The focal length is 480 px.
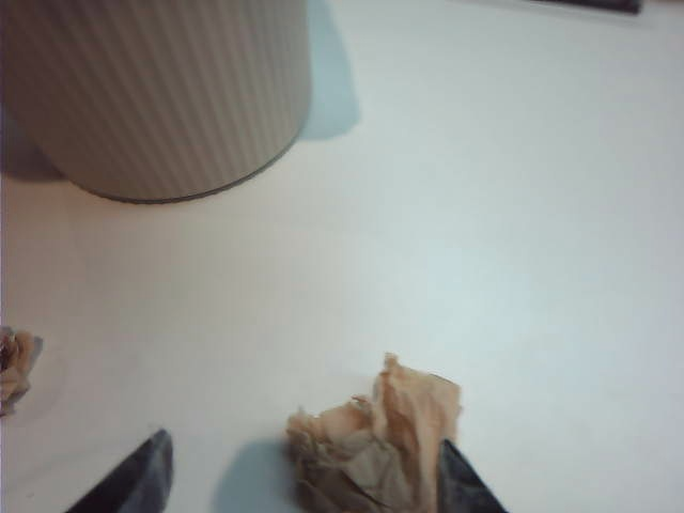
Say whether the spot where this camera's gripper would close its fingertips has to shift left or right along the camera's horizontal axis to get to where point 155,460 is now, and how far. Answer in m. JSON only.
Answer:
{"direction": "left", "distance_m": 0.028}

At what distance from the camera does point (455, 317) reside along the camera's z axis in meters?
0.256

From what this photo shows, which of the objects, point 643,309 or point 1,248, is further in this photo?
point 1,248

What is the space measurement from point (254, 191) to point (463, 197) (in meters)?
0.133

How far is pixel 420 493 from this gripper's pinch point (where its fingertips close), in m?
0.106

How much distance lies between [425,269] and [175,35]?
0.560 feet

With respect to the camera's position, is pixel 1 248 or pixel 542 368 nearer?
pixel 542 368

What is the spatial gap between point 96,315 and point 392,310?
0.162 m

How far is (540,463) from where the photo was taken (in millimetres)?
214

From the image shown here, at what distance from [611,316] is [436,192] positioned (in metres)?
0.120

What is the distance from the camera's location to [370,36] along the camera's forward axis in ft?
1.341

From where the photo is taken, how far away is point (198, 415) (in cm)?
23.4

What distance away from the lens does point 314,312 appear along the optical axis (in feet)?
0.860

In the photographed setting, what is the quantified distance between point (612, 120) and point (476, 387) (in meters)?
0.223

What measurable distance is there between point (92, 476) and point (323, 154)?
0.737 ft

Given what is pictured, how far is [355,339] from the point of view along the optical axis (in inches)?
9.91

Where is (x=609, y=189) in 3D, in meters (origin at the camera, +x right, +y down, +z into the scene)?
(0.161, -0.040, 0.301)

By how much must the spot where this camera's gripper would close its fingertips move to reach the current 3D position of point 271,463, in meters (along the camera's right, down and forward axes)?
(-0.025, 0.057, 0.124)

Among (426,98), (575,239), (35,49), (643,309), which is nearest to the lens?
(35,49)

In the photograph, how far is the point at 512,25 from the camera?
40.8 cm

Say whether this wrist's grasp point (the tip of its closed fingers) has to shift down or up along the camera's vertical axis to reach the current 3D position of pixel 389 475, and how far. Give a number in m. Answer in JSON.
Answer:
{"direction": "down", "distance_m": 0.045}

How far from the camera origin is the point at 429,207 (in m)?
0.300

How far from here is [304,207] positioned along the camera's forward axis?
1.001ft

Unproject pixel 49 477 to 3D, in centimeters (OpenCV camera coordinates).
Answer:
(-13.5, 10.1, 22.0)

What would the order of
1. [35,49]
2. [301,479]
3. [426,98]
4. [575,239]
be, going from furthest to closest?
[426,98], [575,239], [35,49], [301,479]

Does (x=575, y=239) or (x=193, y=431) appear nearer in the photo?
(x=193, y=431)

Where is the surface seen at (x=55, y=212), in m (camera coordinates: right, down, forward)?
(-0.187, -0.027, 0.312)
